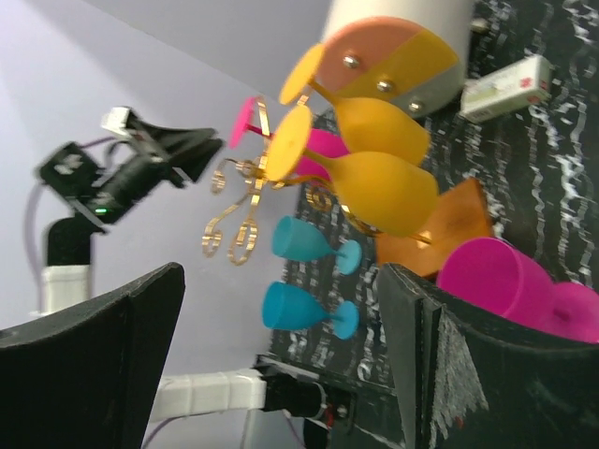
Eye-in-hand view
Tell me if the small white box at (518, 86) would slide into a 10 cm opening without touching the sides.
Answer: yes
What distance separates the cylinder at (398, 51) from the camera in cm? A rough figure will do. Tell me briefly.
Answer: Roughly 54 cm.
how far is it the cylinder at (398, 51) to the small white box at (518, 86)
(in cm) A rough figure will do. Tell me briefly.
Answer: Looks like 17 cm.
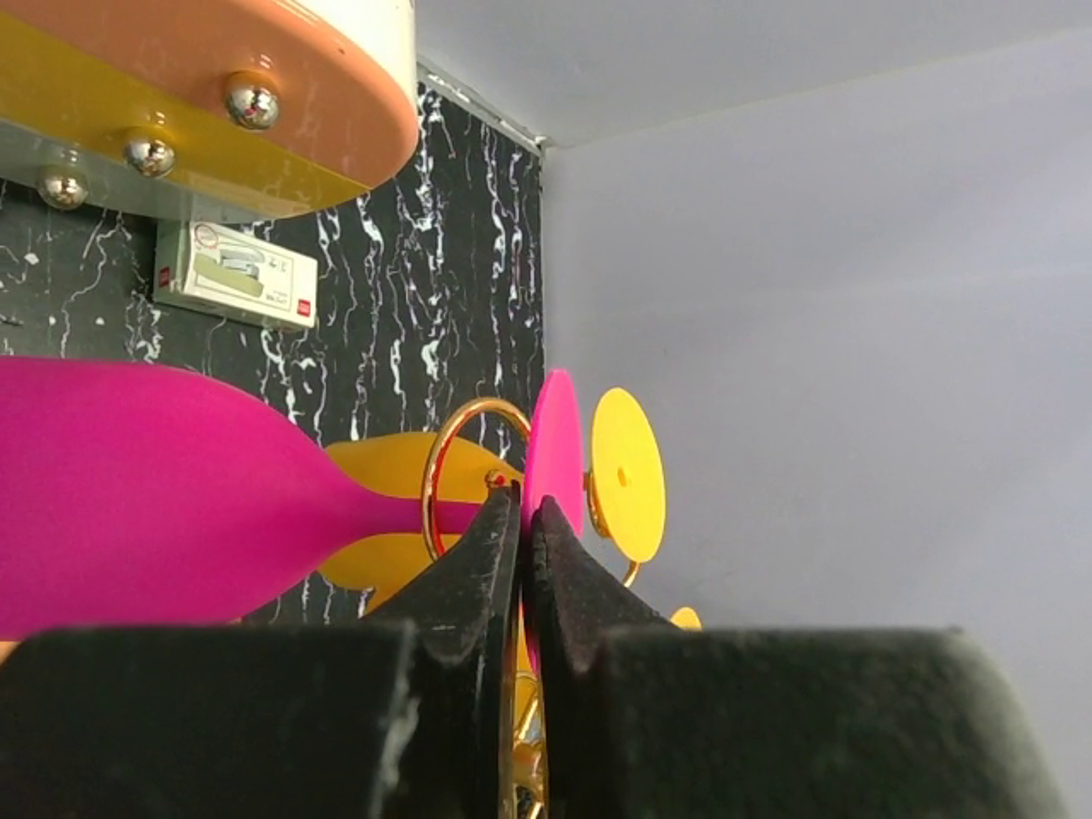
What distance separates the small white box at (217, 272) from the camera in cm? A rough figure will do. Tell me briefly.
Answer: Roughly 44 cm.
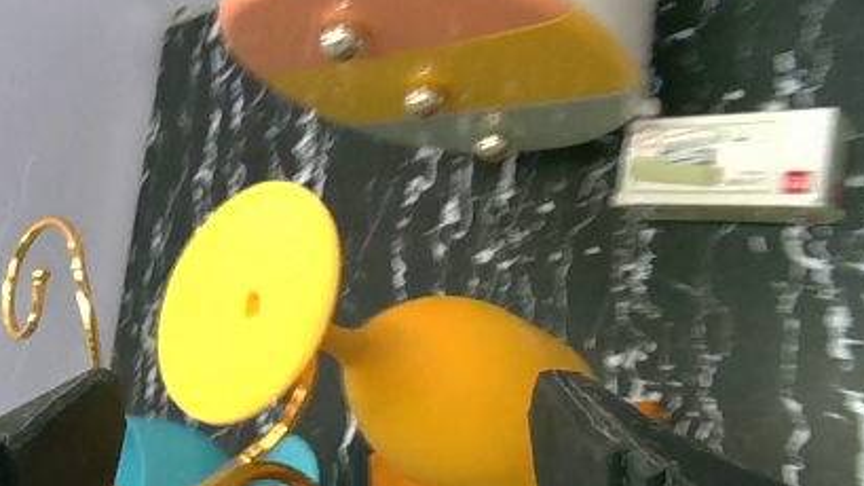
What distance separates the small white box at (765, 165) from the camera in cm? A rough figure will do. Tell me briefly.
Answer: Roughly 44 cm.
